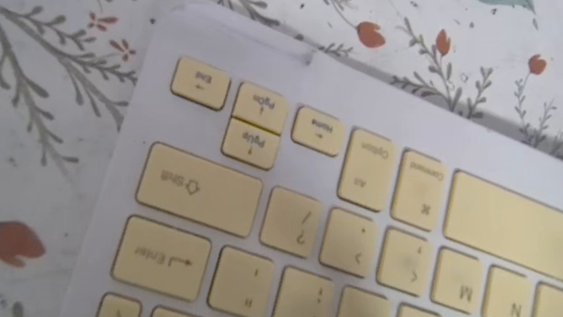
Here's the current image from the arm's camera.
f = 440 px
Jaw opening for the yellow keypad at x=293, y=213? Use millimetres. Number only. 13
